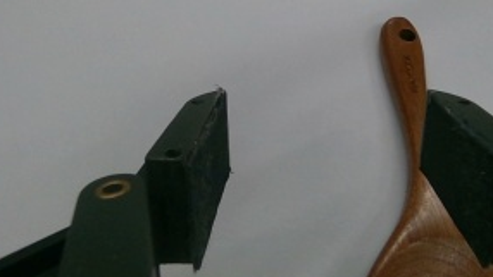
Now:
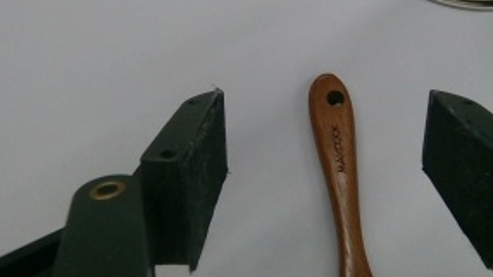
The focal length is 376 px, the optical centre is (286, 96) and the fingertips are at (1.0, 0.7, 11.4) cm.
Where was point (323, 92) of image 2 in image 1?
[395, 29]
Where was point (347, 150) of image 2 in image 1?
[418, 75]
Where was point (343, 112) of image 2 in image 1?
[415, 46]
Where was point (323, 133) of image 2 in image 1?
[395, 60]
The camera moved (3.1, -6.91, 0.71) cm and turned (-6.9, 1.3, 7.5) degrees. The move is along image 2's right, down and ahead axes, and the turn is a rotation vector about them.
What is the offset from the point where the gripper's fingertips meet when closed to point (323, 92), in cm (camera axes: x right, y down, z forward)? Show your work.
In image 1: (395, 29)
Lens distortion: small
Without the rotation = (395, 29) rotated by (6.9, -1.3, -7.5) degrees = (376, -32)
Shift in y = -32 - 92 = -124 px
Pixels from centre = -32 - 96 = -128 px
Depth = (focal length * move down - pixels from centre * move ahead) / shift = (376 * (-6.91) - (-128) * 0.71) / (-124) = (-2598.16 - (-90.88)) / (-124) = -2507.28 / (-124) = 20.2 cm
Right of the camera = (x - centre x) * depth / focal length = (323 - 286) * 20.2 / 376 = 2.0 cm
Down from the camera = (y - centre y) * depth / focal length = (92 - 96) * 20.2 / 376 = -0.2 cm
Offset = (right, down, depth) - fingertips = (2.0, -0.2, 20.2) - (1.0, 0.7, 11.4) = (1.0, -0.9, 8.8) cm
If I closed now, would that point be between the fingertips? no
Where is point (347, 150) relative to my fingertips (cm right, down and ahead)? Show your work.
In image 1: (418, 75)
Lens distortion: small
Without the rotation = (418, 75) rotated by (6.9, -1.3, -7.5) degrees = (404, 13)
Shift in y = 13 - 150 = -137 px
Pixels from centre = 13 - 96 = -83 px
Depth = (focal length * move down - pixels from centre * move ahead) / shift = (376 * (-6.91) - (-83) * 0.71) / (-137) = (-2598.16 - (-58.93)) / (-137) = -2539.23 / (-137) = 18.5 cm
Right of the camera = (x - centre x) * depth / focal length = (347 - 286) * 18.5 / 376 = 3.0 cm
Down from the camera = (y - centre y) * depth / focal length = (150 - 96) * 18.5 / 376 = 2.7 cm
Offset = (right, down, depth) - fingertips = (3.0, 2.7, 18.5) - (1.0, 0.7, 11.4) = (2.0, 2.0, 7.1) cm
If I closed now, would that point be between the fingertips? no
